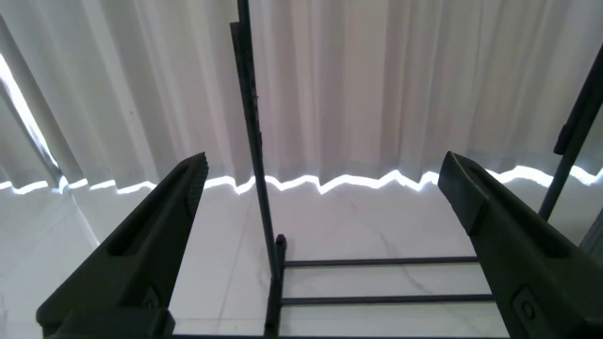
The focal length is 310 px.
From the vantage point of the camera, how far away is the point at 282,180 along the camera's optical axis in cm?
144.3

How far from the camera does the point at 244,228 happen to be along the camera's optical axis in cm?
117.5

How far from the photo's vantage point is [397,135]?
1.39m

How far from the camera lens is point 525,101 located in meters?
1.30

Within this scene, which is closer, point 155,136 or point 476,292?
point 476,292

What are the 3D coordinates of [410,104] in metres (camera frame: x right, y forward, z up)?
(0.483, 1.293, 0.287)

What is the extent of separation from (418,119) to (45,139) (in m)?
1.68

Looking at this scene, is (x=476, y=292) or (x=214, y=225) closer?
(x=476, y=292)

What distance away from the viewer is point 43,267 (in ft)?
3.43

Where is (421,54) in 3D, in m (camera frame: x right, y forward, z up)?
(0.485, 1.179, 0.457)

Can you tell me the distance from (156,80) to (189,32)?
0.25 meters

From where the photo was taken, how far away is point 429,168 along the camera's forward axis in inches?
55.84

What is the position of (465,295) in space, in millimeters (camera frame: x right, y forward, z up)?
(488, 874, -356)

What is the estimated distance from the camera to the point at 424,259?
3.254 ft

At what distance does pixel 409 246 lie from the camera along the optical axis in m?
1.06

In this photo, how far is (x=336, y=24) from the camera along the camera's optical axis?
1.13 meters

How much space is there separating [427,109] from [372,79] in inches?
10.50

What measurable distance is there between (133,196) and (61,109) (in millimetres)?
480

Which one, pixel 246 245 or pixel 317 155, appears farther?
pixel 317 155

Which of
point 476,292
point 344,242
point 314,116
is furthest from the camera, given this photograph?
point 314,116

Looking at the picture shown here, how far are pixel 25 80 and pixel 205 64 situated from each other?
0.74 metres

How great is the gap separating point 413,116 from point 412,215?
0.43 m

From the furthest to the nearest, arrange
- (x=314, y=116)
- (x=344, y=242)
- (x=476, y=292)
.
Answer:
(x=314, y=116) > (x=344, y=242) > (x=476, y=292)
